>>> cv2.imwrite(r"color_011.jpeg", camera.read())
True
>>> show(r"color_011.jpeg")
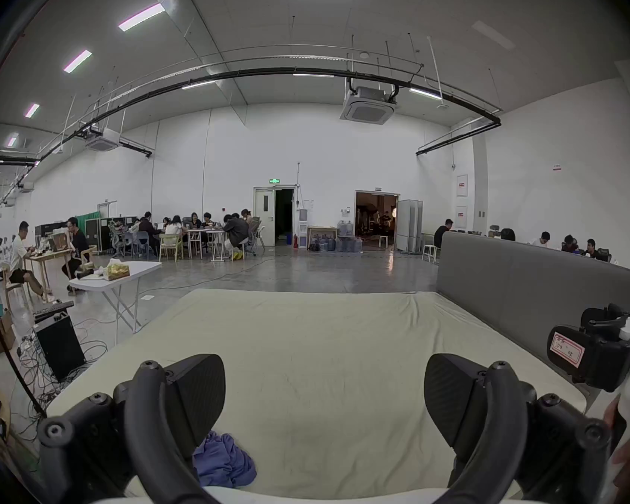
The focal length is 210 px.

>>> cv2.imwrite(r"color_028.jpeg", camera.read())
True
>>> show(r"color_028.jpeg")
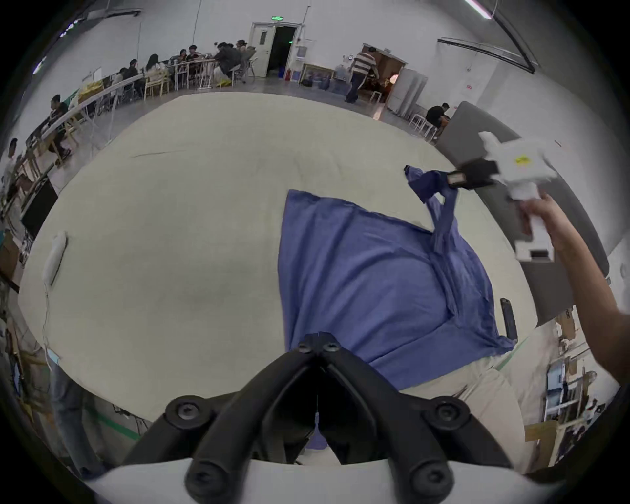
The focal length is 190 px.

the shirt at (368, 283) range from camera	0.29m
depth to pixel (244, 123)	0.52m
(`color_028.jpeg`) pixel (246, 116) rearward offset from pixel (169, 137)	0.16m
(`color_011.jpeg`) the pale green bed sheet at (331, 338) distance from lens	0.94m
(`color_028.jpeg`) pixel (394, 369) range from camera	0.23m
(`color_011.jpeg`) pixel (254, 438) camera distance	0.41m
